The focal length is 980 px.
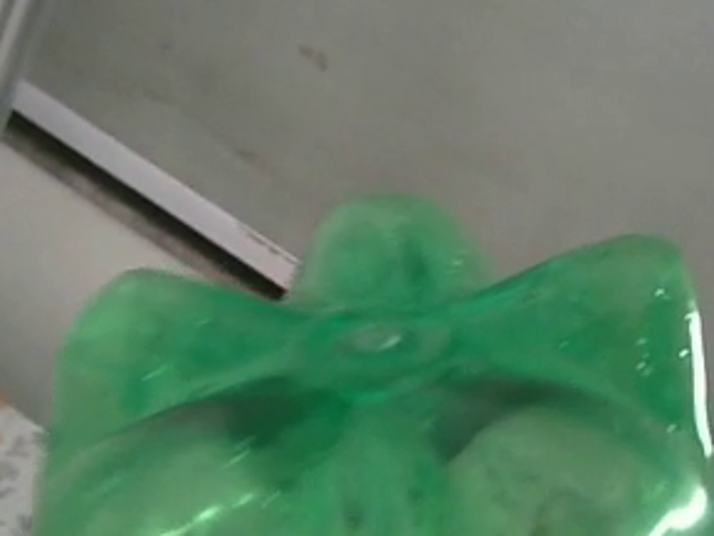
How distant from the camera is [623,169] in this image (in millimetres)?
741

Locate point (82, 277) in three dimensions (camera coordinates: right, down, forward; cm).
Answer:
(-25.5, 1.1, 92.6)

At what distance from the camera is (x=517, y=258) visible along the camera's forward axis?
77.9 centimetres

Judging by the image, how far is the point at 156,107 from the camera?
856 millimetres

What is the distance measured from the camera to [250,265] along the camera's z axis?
85.3 cm

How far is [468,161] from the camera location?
77.9cm

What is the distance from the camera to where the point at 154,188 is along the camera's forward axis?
2.844 feet

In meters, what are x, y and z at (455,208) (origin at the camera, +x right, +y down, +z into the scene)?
(0.080, -0.046, 0.788)

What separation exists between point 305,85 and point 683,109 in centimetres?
29.6

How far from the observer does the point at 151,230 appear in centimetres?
89.3

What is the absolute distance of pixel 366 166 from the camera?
80.7cm

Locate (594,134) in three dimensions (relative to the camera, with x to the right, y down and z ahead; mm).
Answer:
(180, -99, 743)

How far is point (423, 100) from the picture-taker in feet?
2.564
